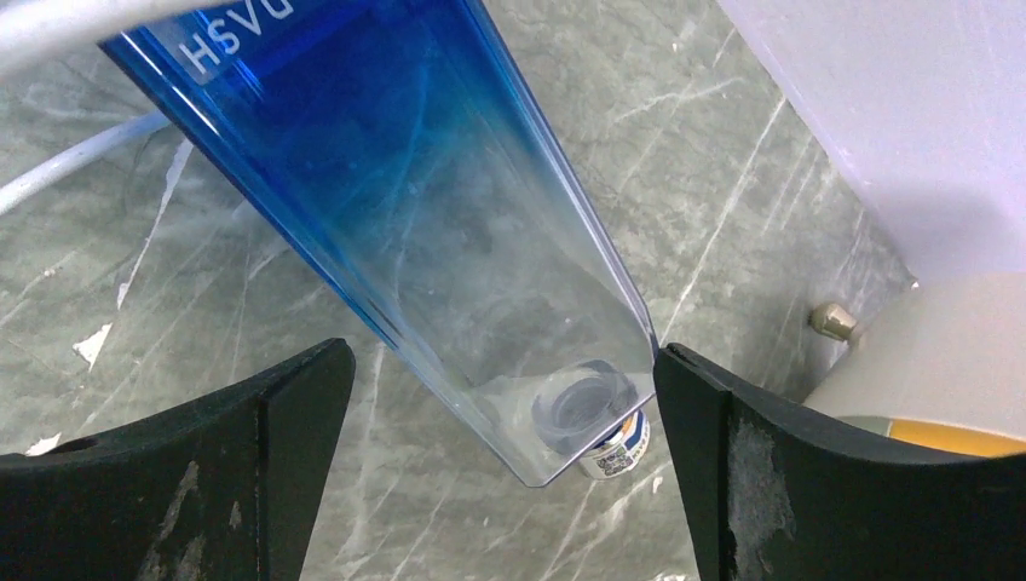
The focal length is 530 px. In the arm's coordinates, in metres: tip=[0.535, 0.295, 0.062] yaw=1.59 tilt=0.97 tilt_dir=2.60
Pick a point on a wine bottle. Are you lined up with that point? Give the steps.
Wine bottle: pixel (399, 206)
Where the gripper would land if lowered vertically: (502, 353)
Offset right in the picture ≈ -0.037 m
Offset up in the picture ≈ 0.040 m
Picture right, in the arm's axes = (cos(yaw), sin(yaw)) = (cos(1.59), sin(1.59)) = (-0.019, 1.000)
Picture up, in the arm's axes = (-sin(yaw), cos(yaw)) = (-1.000, -0.019)
Move = offset right × picture right + offset up × picture up = -0.037 × (-0.019, 1.000) + 0.040 × (-1.000, -0.019) = (-0.039, -0.038) m
New position = tip + move = (0.535, 0.295) + (-0.039, -0.038) = (0.496, 0.257) m
Length of the move = √((-0.039)² + (-0.038)²) = 0.054 m
Lined up (within 0.02 m)? 0.054 ≥ 0.02, so no
